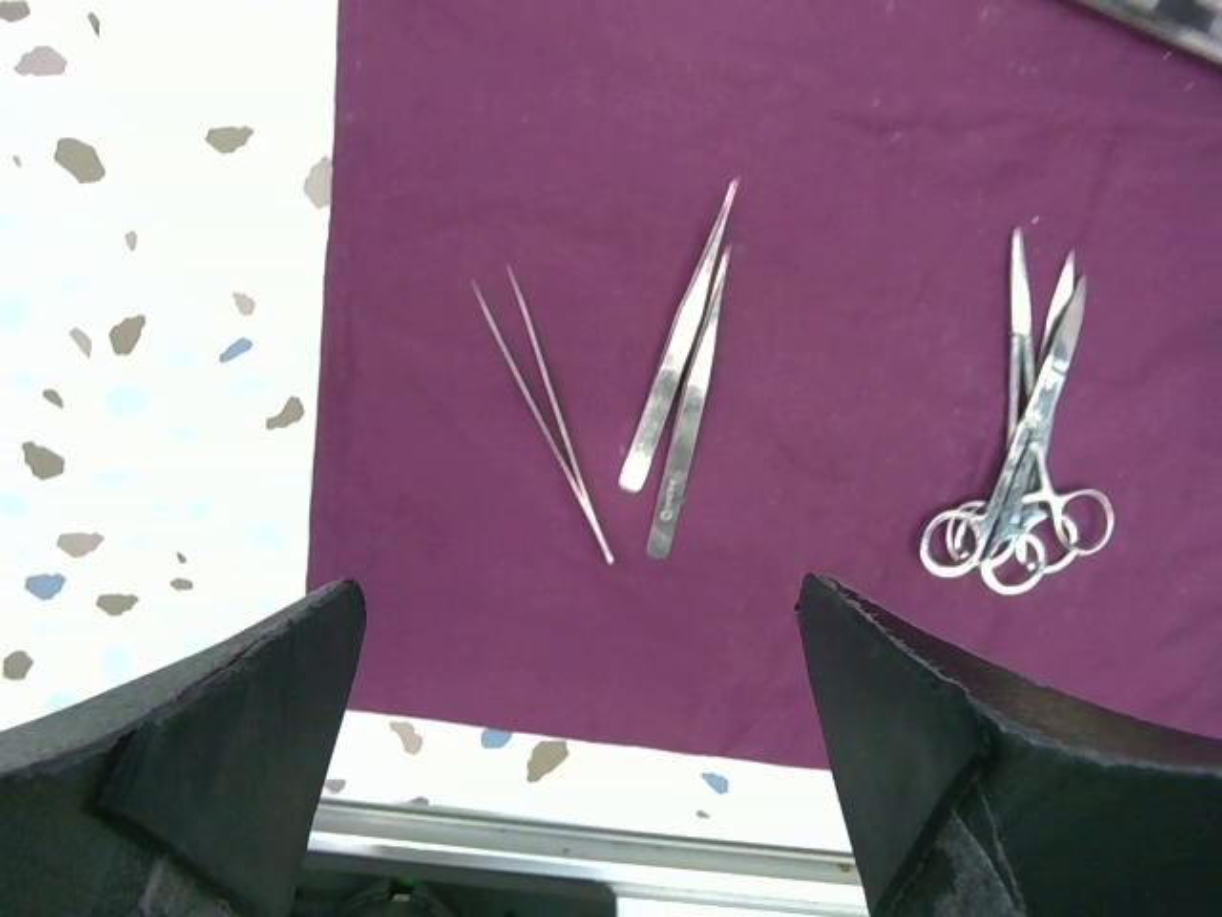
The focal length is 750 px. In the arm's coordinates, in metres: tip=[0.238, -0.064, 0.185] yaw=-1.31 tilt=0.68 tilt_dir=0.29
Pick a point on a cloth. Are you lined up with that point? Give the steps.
Cloth: at (562, 142)
Going straight down, the gripper lands at: (605, 458)
Gap right in the image ≈ -0.019 m
Gap up in the image ≈ 0.128 m
Image right, in the arm's axes = (cos(yaw), sin(yaw)) = (cos(-1.31), sin(-1.31)) = (0.258, -0.966)
Image up, in the arm's axes = (-sin(yaw), cos(yaw)) = (0.966, 0.258)
Move = gap right · image right + gap up · image up = -0.019 · (0.258, -0.966) + 0.128 · (0.966, 0.258) = (0.119, 0.051) m
Target = tip + move = (0.238, -0.064) + (0.119, 0.051) = (0.357, -0.013) m
Length of the move = √(0.119² + 0.051²) = 0.129 m
Lined up (within 0.02 m)? 0.129 ≥ 0.02, so no
